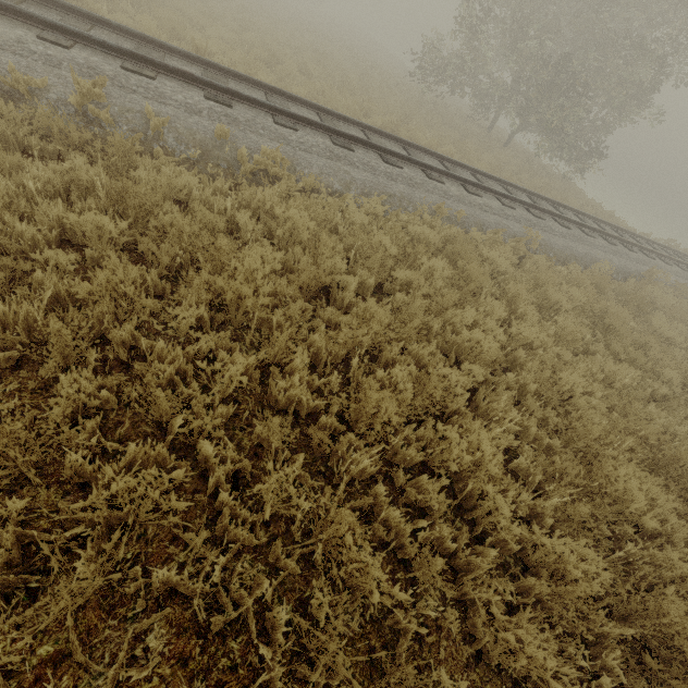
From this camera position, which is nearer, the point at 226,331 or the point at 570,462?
the point at 226,331

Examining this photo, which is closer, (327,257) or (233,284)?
(233,284)

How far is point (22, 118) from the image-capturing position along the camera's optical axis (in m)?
4.93

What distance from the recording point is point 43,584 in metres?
2.15

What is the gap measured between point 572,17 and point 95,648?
24.1 meters

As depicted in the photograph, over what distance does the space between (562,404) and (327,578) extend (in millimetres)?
4628

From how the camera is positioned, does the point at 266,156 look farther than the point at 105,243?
Yes

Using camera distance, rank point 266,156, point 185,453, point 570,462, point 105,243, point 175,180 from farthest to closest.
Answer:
1. point 266,156
2. point 175,180
3. point 570,462
4. point 105,243
5. point 185,453

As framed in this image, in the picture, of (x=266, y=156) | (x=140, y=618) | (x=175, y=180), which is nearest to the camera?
(x=140, y=618)

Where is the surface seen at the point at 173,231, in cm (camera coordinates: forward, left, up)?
(418, 204, 135)

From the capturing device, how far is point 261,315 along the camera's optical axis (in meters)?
3.96

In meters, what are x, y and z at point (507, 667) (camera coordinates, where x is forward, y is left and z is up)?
(2.64, -1.24, -2.46)

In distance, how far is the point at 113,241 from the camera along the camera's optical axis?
397 cm

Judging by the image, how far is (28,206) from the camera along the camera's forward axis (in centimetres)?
374

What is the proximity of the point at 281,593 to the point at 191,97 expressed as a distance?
26.4ft

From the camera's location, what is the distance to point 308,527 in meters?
2.89

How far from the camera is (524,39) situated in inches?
653

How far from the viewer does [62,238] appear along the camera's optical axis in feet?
13.2

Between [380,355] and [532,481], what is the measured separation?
2.34 meters

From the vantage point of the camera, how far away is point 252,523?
2.77 metres

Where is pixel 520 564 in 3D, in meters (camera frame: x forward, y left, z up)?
(3.49, -1.77, -2.21)
